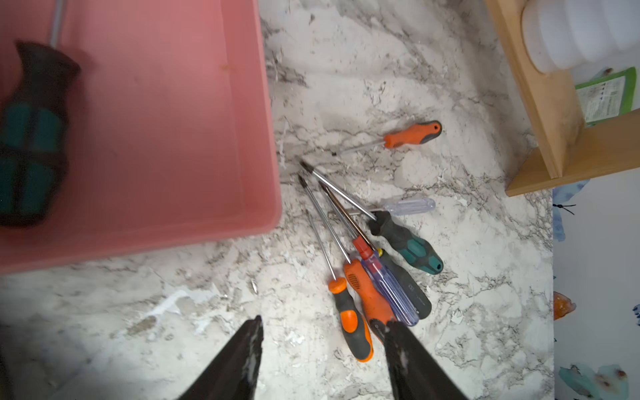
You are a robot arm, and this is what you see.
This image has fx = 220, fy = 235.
the orange-and-black screwdriver located at column 356, row 334 from fingertips, gripper axes: right by 3 centimetres, down by 12 centimetres and forward by 8 centimetres
the salmon-pink storage box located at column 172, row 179 from fingertips, gripper axes: left by 12 centimetres, up by 2 centimetres and forward by 10 centimetres
gripper lateral delta to the all-orange handle located at column 378, row 314: right by 6 centimetres
gripper approach offset of the all-orange handle located at column 378, row 314: 9 centimetres
